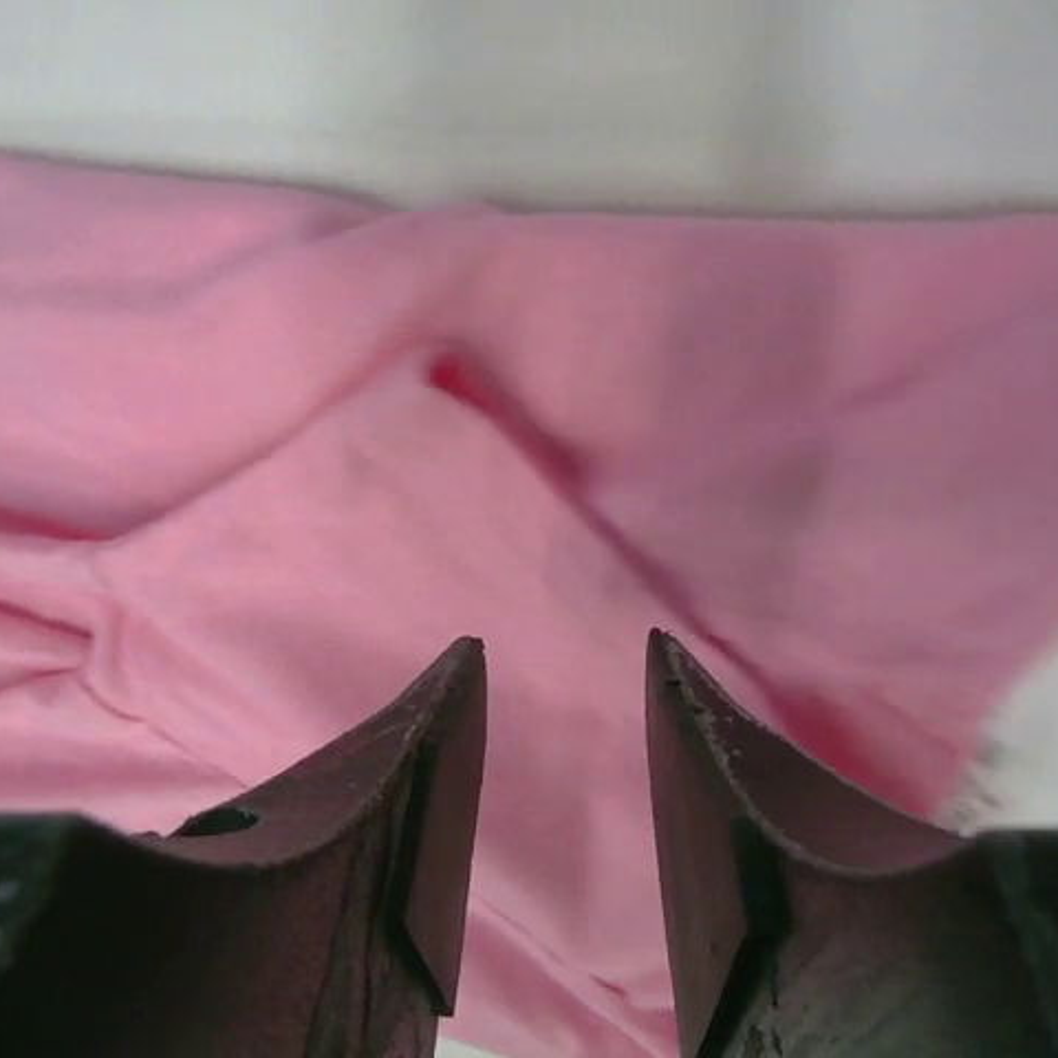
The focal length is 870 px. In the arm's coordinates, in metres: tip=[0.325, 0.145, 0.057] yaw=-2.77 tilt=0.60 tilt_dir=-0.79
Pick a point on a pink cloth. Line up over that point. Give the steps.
Pink cloth: pixel (611, 508)
Going straight down, the gripper lands at: (616, 574)
Gap right in the picture ≈ -0.002 m
Gap up in the picture ≈ 0.015 m
Picture right, in the arm's axes = (cos(yaw), sin(yaw)) = (cos(-2.77), sin(-2.77)) = (-0.932, -0.363)
Picture up, in the arm's axes = (-sin(yaw), cos(yaw)) = (0.363, -0.932)
Move = gap right * picture right + gap up * picture up = -0.002 * (-0.932, -0.363) + 0.015 * (0.363, -0.932) = (0.007, -0.013) m
Goal = tip + move = (0.325, 0.145) + (0.007, -0.013) = (0.332, 0.132) m
Distance to move = sqrt(0.007^2 + (-0.013)^2) = 0.015 m
Lined up to begin with (within 0.02 m)? 0.015 < 0.02, so yes
